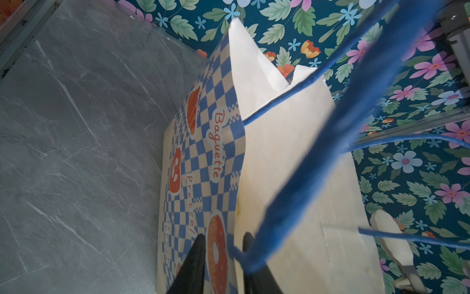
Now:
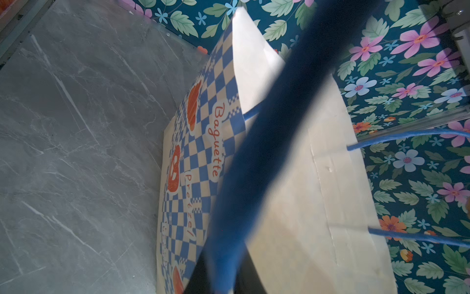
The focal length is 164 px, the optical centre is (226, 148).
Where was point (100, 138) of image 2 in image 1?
[102, 140]
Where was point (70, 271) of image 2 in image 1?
[73, 269]
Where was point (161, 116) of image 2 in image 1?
[161, 119]
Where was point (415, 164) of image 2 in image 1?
[413, 165]
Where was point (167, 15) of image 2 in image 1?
[167, 19]
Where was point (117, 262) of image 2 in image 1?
[118, 261]
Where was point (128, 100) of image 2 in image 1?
[129, 103]
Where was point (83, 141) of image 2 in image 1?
[85, 144]
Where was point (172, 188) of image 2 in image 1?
[173, 189]
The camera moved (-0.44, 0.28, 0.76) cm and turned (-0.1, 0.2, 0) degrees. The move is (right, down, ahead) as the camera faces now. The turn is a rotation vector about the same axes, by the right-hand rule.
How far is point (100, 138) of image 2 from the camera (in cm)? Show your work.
Match in image 1: (102, 140)
Lens distortion: small
Without the rotation = (102, 140) rotated by (0.1, -0.2, 0) degrees = (101, 140)
Disparity in y = 140 - 138 = 2 px, too small to triangulate
Depth ~ 29.3 cm
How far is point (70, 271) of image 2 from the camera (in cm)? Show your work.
Match in image 1: (73, 269)
Lens distortion: small, but non-square pixels can throw off triangulation
Depth ~ 23.3 cm
